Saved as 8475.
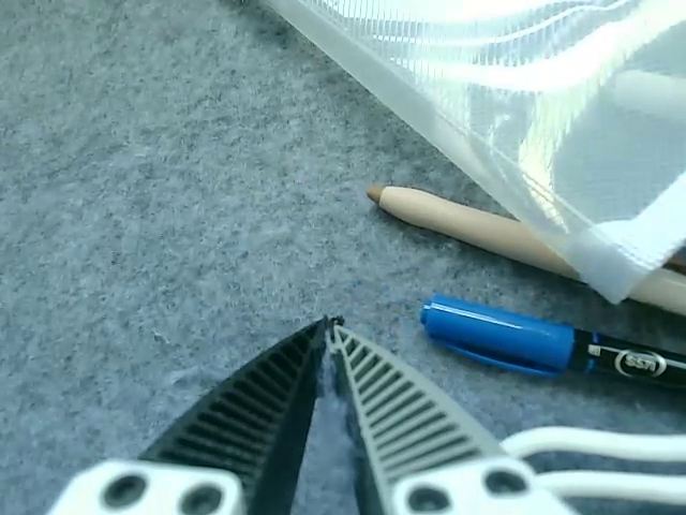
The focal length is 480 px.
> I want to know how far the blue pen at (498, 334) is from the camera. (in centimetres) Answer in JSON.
{"estimate_cm": 14.1}
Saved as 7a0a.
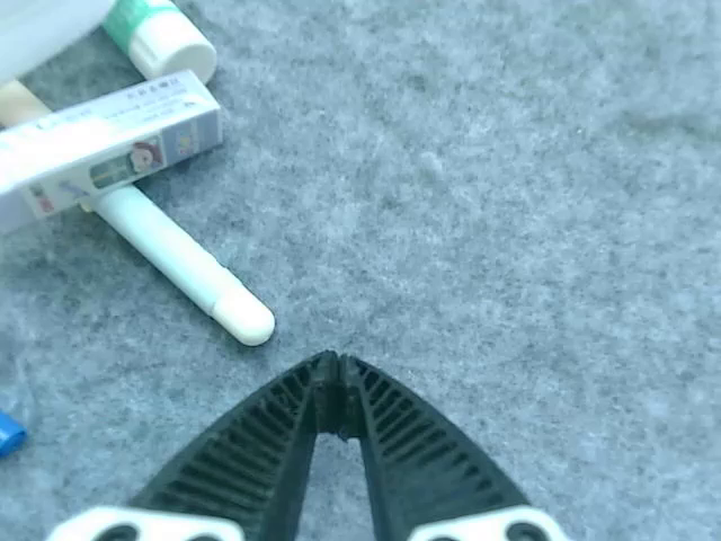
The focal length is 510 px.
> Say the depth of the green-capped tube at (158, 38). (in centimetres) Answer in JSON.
{"estimate_cm": 12.9}
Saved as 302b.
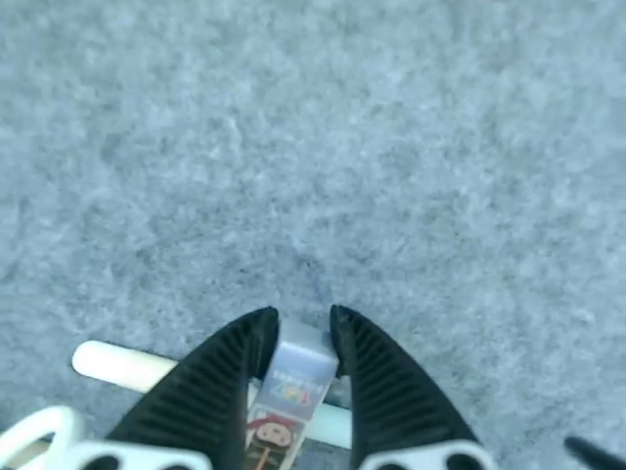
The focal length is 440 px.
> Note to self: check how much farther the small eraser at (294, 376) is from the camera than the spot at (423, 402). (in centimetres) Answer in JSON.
{"estimate_cm": 2.6}
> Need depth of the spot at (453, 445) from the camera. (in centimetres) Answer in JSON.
{"estimate_cm": 7.6}
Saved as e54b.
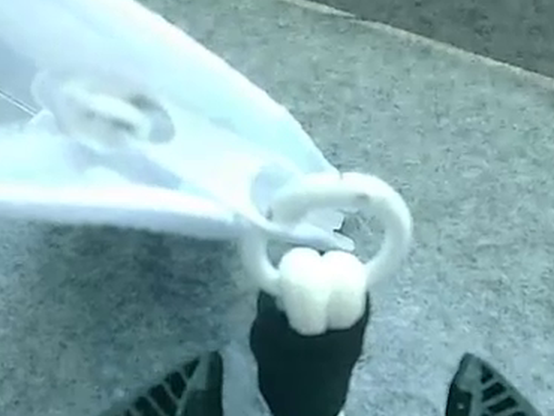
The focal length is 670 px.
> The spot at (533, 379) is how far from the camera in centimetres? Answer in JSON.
{"estimate_cm": 22.0}
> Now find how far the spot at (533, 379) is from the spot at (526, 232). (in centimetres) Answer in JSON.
{"estimate_cm": 6.5}
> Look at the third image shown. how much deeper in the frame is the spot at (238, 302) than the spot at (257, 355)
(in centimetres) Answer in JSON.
{"estimate_cm": 4.0}
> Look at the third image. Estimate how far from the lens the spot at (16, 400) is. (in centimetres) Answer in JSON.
{"estimate_cm": 16.9}
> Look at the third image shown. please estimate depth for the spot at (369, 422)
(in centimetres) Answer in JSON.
{"estimate_cm": 8.5}
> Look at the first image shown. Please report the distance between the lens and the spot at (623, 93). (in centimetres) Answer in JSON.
{"estimate_cm": 15.1}
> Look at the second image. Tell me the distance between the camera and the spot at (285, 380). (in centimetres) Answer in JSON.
{"estimate_cm": 11.3}
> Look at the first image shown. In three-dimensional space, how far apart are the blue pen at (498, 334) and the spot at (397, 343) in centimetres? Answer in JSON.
{"estimate_cm": 3.1}
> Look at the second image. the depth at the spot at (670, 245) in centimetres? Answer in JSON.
{"estimate_cm": 14.4}
